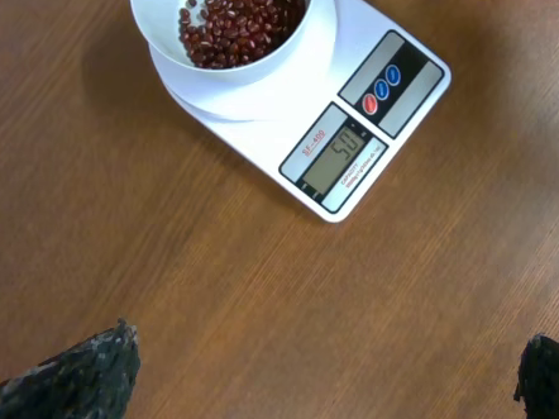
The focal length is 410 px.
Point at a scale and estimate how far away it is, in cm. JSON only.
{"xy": [319, 122], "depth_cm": 31.2}
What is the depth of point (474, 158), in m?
0.33
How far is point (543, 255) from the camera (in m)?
0.32
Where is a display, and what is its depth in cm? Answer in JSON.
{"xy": [337, 157], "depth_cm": 31.2}
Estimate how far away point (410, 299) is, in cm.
31.6
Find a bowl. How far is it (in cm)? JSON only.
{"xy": [156, 13], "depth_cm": 28.0}
